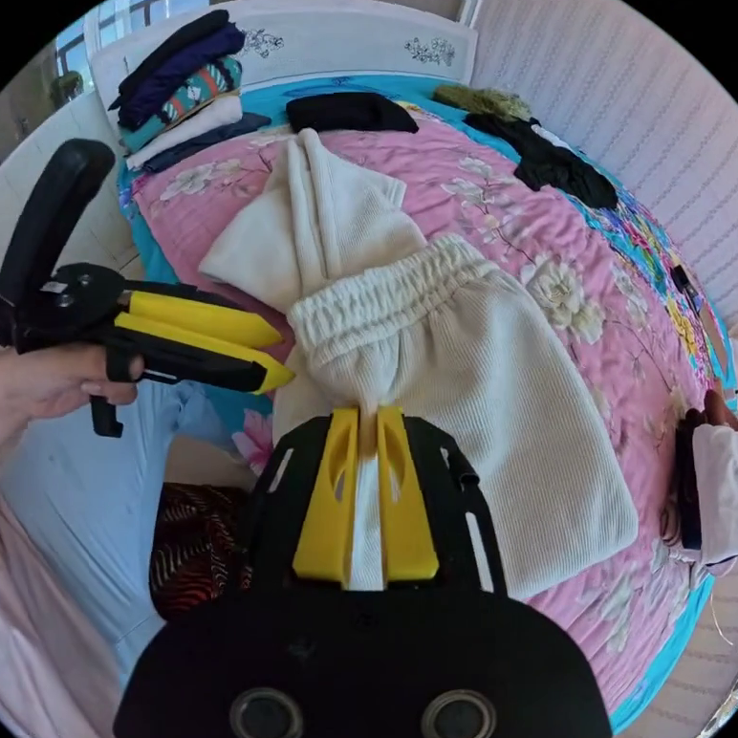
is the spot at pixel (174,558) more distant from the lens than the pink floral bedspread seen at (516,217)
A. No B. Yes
A.
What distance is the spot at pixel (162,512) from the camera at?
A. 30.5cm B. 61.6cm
A.
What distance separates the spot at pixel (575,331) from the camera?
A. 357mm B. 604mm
A.
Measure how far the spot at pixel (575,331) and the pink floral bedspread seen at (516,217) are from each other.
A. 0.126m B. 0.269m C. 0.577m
B.
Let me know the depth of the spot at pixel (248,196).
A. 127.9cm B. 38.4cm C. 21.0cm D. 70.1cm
B.
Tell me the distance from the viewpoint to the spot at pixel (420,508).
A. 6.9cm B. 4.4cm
A.
